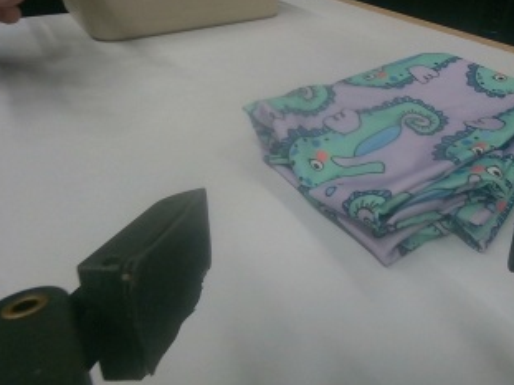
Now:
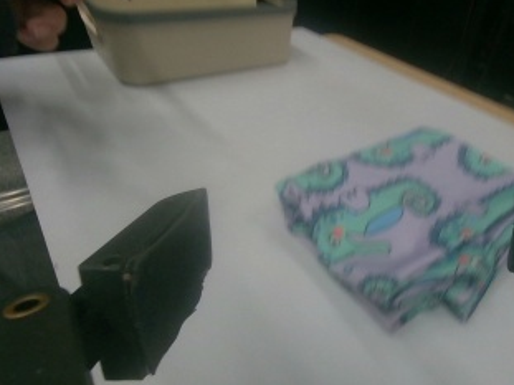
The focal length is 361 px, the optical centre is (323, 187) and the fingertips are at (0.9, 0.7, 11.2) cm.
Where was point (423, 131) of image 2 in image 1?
[425, 55]
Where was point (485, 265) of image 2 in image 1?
[505, 179]
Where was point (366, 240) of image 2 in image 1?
[355, 161]
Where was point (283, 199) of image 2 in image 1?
[254, 120]
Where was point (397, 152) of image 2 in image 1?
[394, 75]
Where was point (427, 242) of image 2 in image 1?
[430, 159]
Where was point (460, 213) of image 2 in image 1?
[472, 129]
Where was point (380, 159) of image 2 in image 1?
[374, 82]
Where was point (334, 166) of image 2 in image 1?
[318, 90]
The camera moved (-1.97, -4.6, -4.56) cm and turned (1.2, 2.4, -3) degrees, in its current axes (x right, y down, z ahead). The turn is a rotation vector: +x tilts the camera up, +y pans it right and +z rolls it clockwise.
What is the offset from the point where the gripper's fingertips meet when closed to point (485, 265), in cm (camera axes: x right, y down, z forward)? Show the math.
In image 1: (505, 179)
Lens distortion: small
With the camera's turn undone = (505, 179) rotated by (-1.2, -2.4, 3) degrees = (486, 196)
Shift in y = 196 - 265 = -69 px
Pixels from centre = 196 - 187 = 9 px
Depth = (focal length * move down - pixels from centre * move ahead) / shift = (361 * (-4.6) - 9 * (-4.56)) / (-69) = (-1660.6 - (-41.04)) / (-69) = -1619.56 / (-69) = 23.5 cm
Right of the camera = (x - centre x) * depth / focal length = (485 - 323) * 23.5 / 361 = 10.5 cm
Down from the camera = (y - centre y) * depth / focal length = (265 - 187) * 23.5 / 361 = 5.1 cm
From the fingertips = (right, down, depth) - fingertips = (10.5, 5.1, 23.5) - (0.9, 0.7, 11.2) = (9.6, 4.4, 12.3) cm
Is that point where the fingertips would close? no
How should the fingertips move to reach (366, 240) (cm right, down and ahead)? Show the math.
In image 1: (355, 161)
Lens distortion: small
With the camera's turn undone = (355, 161) rotated by (-1.2, -2.4, 3) degrees = (341, 170)
Shift in y = 170 - 240 = -70 px
Pixels from centre = 170 - 187 = -17 px
Depth = (focal length * move down - pixels from centre * move ahead) / shift = (361 * (-4.6) - (-17) * (-4.56)) / (-70) = (-1660.6 - 77.52) / (-70) = -1738.12 / (-70) = 24.8 cm
Right of the camera = (x - centre x) * depth / focal length = (366 - 323) * 24.8 / 361 = 3.0 cm
Down from the camera = (y - centre y) * depth / focal length = (240 - 187) * 24.8 / 361 = 3.6 cm
From the fingertips = (right, down, depth) - fingertips = (3.0, 3.6, 24.8) - (0.9, 0.7, 11.2) = (2.1, 2.9, 13.6) cm
Is that point where the fingertips would close? no
